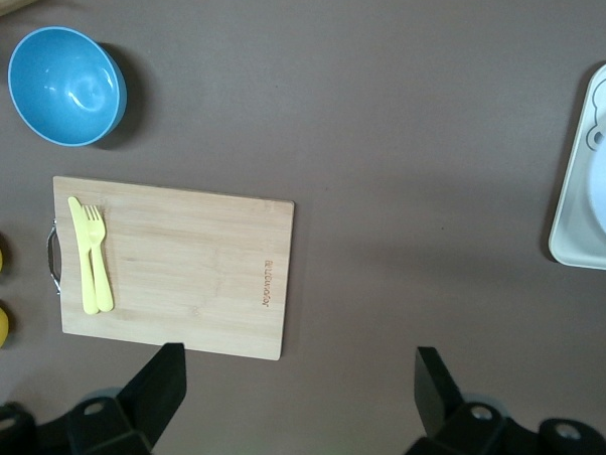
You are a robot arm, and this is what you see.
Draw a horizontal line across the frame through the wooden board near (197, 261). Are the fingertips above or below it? Below.
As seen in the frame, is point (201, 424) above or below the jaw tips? Below.
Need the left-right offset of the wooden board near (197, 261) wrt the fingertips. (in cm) Left by 16.8 cm.
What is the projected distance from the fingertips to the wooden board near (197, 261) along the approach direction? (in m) Around 0.378 m.
